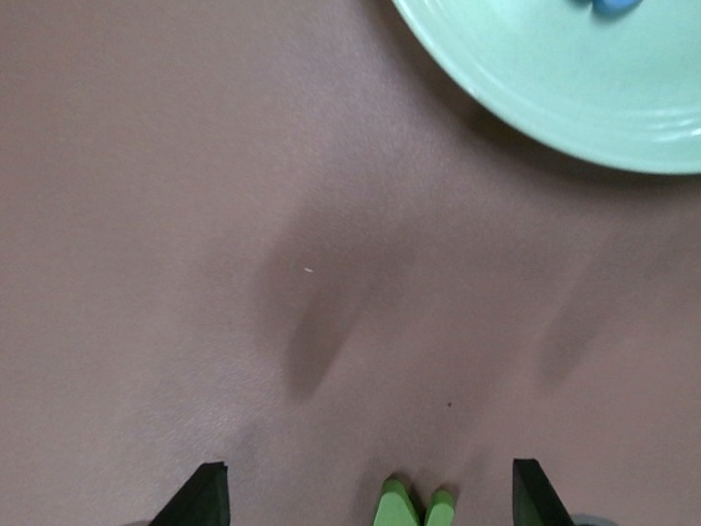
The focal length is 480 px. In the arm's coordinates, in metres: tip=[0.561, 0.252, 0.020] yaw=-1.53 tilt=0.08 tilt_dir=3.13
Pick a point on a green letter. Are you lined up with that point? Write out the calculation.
Green letter: at (397, 516)
Going straight down, the gripper lands at: (373, 437)
Offset right in the picture ≈ 0.009 m
Offset up in the picture ≈ -0.028 m
Picture right, in the arm's axes = (cos(yaw), sin(yaw)) = (cos(-1.53), sin(-1.53)) = (0.041, -0.999)
Picture up, in the arm's axes = (-sin(yaw), cos(yaw)) = (0.999, 0.041)
Move = offset right × picture right + offset up × picture up = 0.009 × (0.041, -0.999) + (-0.028) × (0.999, 0.041) = (-0.028, -0.010) m
Target = tip + move = (0.561, 0.252) + (-0.028, -0.010) = (0.533, 0.242) m
Distance to move = √((-0.028)² + (-0.010)²) = 0.030 m
Lined up (within 0.02 m)? 0.030 ≥ 0.02, so no
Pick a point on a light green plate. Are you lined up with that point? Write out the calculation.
Light green plate: at (655, 89)
Going straight down, the gripper lands at: (373, 437)
Offset right in the picture ≈ 0.094 m
Offset up in the picture ≈ 0.125 m
Picture right, in the arm's axes = (cos(yaw), sin(yaw)) = (cos(-1.53), sin(-1.53)) = (0.041, -0.999)
Picture up, in the arm's axes = (-sin(yaw), cos(yaw)) = (0.999, 0.041)
Move = offset right × picture right + offset up × picture up = 0.094 × (0.041, -0.999) + 0.125 × (0.999, 0.041) = (0.129, -0.089) m
Target = tip + move = (0.561, 0.252) + (0.129, -0.089) = (0.690, 0.163) m
Distance to move = √(0.129² + (-0.089)²) = 0.157 m
Lined up (within 0.02 m)? 0.157 ≥ 0.02, so no
